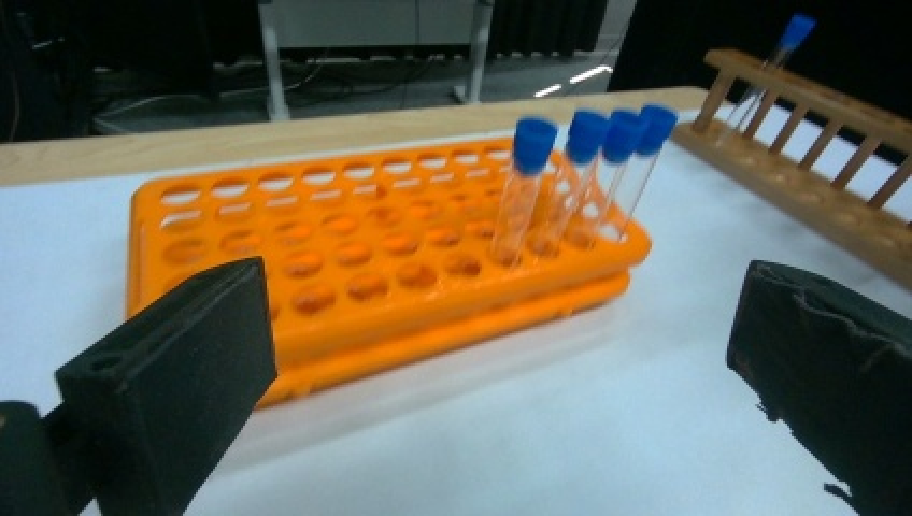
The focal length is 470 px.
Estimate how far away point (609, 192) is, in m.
0.219
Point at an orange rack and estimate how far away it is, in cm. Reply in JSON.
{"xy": [366, 226], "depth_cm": 22.8}
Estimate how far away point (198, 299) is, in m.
0.069
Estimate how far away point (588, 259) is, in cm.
23.4
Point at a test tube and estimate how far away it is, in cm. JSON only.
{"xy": [536, 132], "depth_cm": 17.9}
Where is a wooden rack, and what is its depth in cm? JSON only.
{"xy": [846, 218], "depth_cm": 36.3}
